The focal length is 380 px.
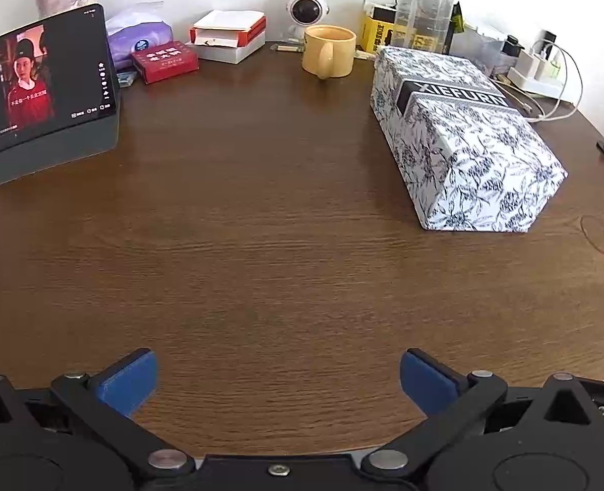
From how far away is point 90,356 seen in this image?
0.26m

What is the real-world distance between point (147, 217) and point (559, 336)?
0.45 m

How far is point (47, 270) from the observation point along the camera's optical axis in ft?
1.01

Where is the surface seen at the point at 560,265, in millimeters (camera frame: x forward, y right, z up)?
(374, 316, -19)

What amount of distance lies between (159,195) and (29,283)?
0.17 metres

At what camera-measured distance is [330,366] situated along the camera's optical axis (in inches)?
11.00

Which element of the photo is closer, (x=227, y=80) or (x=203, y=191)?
(x=203, y=191)

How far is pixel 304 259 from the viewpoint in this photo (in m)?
0.34

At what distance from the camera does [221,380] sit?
26.5cm

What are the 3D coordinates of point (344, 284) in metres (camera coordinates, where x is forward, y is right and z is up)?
(0.327, 0.037, -0.034)

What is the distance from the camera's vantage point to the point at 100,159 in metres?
0.41

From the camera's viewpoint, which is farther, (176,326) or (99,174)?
(99,174)

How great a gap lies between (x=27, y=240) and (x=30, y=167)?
13.1cm

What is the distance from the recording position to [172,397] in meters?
0.25

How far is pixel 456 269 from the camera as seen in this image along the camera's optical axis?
350mm

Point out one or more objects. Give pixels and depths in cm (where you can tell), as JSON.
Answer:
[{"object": "yellow mug", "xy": [328, 50]}, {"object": "worktop", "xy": [268, 240], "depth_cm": 35.0}, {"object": "purple tissue pack", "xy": [137, 35]}, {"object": "red-and-white box", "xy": [229, 29]}, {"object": "tablet", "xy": [34, 80]}, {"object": "small red box", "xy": [165, 61]}]

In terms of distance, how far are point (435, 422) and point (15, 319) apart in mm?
357

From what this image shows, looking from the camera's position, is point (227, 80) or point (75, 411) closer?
point (75, 411)
